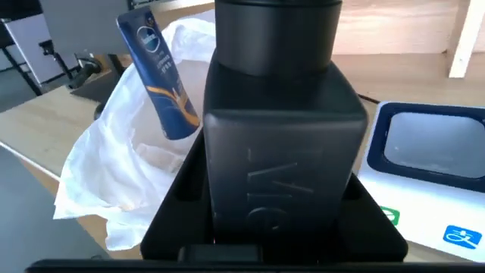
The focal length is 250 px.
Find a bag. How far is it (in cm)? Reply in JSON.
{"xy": [123, 161], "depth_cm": 26.7}
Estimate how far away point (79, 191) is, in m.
0.21
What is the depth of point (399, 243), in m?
0.07
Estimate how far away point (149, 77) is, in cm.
29.5
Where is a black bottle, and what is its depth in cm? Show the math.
Location: (285, 114)
Edge pixels: (204, 121), (367, 121)
Apparent size = 367 - 204 = 163 px
Physical size: about 3.6 cm
Distance from the camera = focal length * physical size / apparent size = 250 * 3.6 / 163 = 5.5 cm
